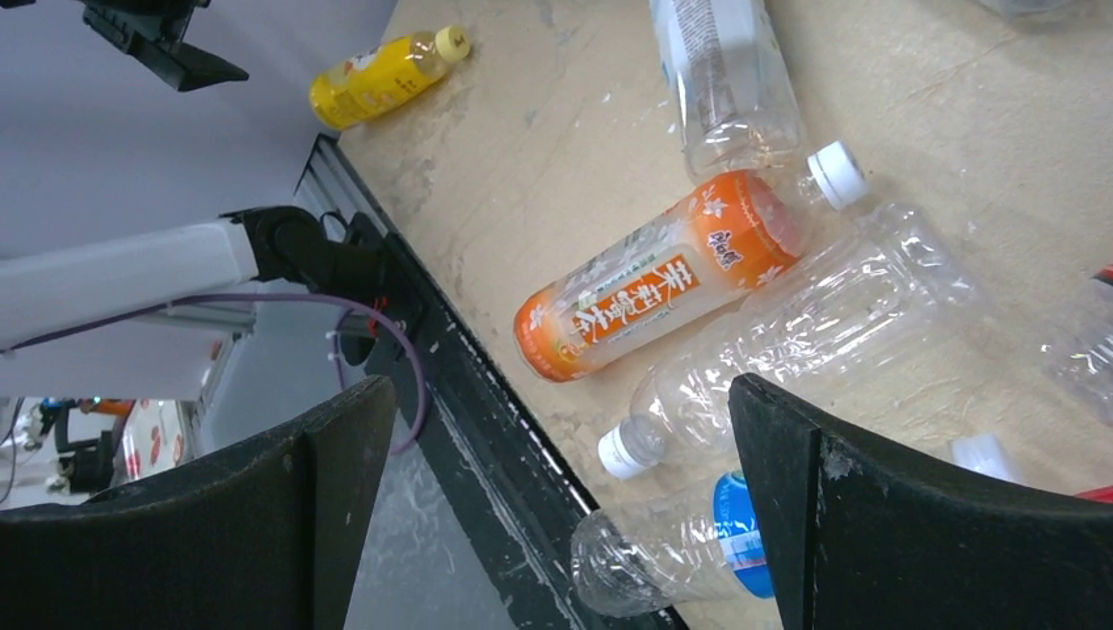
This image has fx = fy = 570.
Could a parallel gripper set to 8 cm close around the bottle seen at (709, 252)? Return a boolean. true
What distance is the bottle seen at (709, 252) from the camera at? 28.6 cm
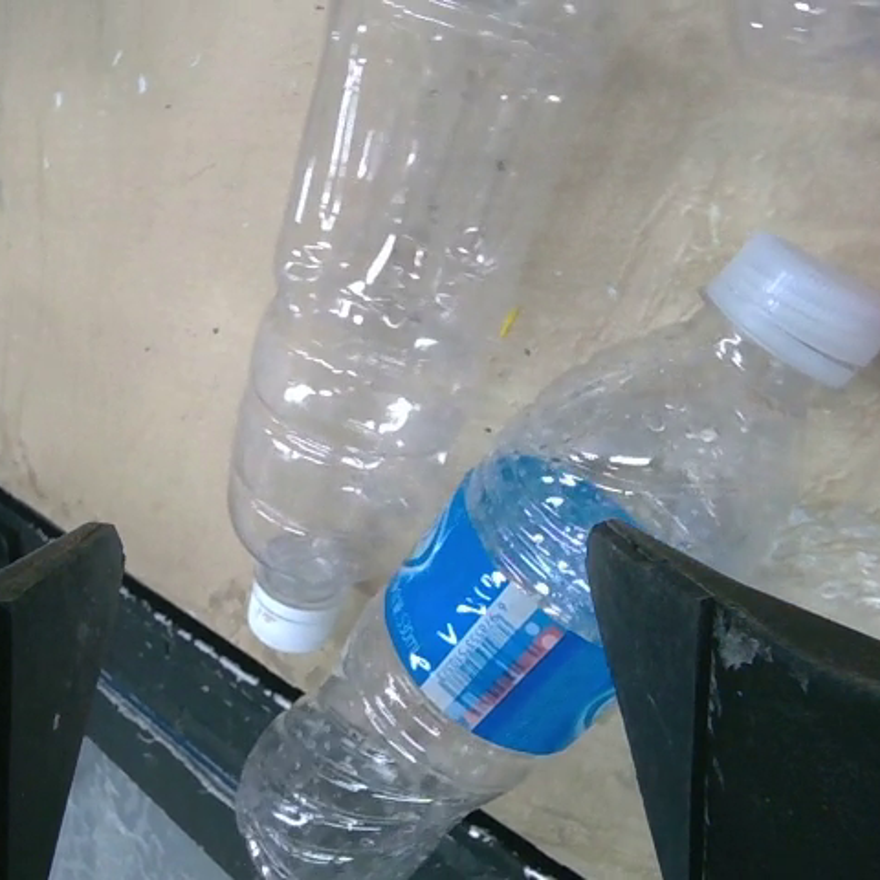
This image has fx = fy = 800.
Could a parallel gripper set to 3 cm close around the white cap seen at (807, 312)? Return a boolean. true
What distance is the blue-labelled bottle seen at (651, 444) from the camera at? 16.1 cm
